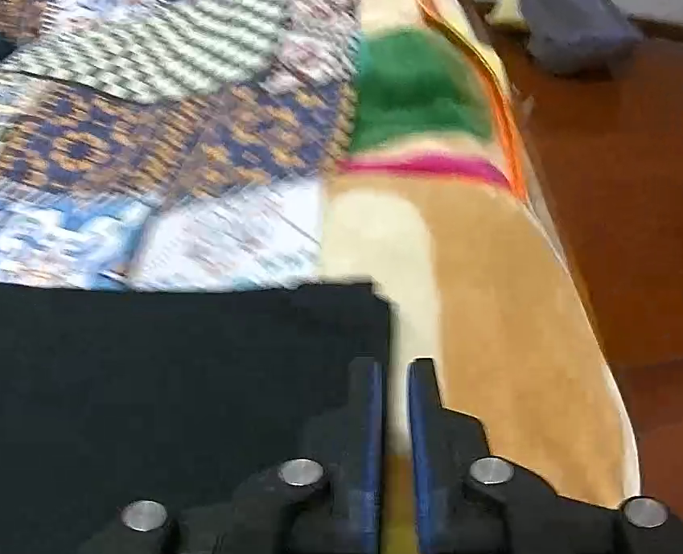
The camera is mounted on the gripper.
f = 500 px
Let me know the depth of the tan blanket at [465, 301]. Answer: 201 millimeters
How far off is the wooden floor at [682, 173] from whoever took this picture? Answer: 985 millimeters
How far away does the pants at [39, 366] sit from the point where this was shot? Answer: 192 millimeters
